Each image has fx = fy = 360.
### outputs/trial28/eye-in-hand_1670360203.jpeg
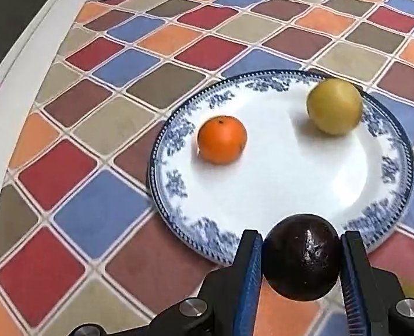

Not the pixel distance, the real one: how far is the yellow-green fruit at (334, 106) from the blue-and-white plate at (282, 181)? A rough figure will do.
Approx. 7 cm.

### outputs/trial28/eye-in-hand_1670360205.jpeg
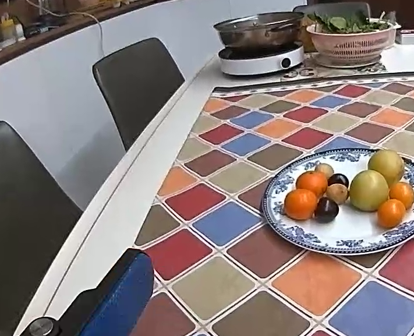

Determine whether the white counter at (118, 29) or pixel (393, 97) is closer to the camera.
Pixel (393, 97).

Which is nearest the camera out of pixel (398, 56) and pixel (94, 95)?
Pixel (398, 56).

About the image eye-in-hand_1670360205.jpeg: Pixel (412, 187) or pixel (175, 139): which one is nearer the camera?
Pixel (412, 187).

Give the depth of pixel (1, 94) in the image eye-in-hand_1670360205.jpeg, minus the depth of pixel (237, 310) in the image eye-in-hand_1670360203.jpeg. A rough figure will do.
84 cm.

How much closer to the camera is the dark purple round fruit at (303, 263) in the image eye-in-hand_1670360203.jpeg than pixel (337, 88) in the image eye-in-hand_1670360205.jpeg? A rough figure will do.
67 cm.

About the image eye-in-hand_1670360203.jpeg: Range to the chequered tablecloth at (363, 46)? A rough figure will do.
Approx. 40 cm.

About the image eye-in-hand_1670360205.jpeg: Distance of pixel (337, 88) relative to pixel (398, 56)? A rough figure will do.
Approx. 33 cm.

